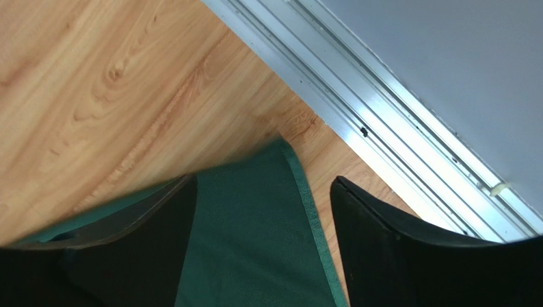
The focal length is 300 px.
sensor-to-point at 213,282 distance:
22.5 centimeters
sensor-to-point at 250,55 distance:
21.3 centimeters
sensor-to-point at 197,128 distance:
21.8 centimeters
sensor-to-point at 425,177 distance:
23.3 centimeters
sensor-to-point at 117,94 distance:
22.2 centimeters
